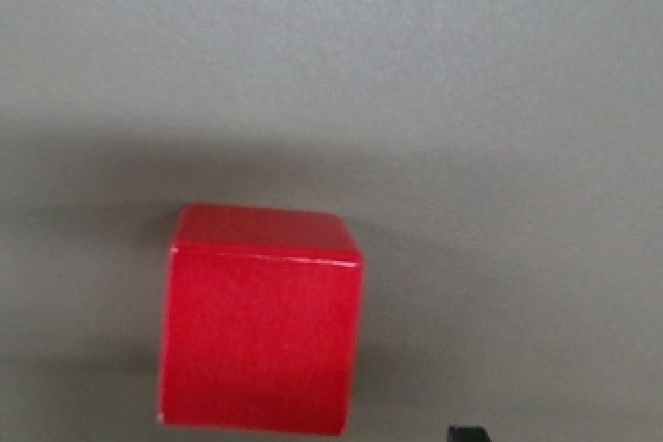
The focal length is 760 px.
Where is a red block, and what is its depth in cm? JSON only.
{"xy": [261, 319], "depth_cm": 18.6}
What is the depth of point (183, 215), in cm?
21.6
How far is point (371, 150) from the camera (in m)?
0.23
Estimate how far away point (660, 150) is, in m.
0.23
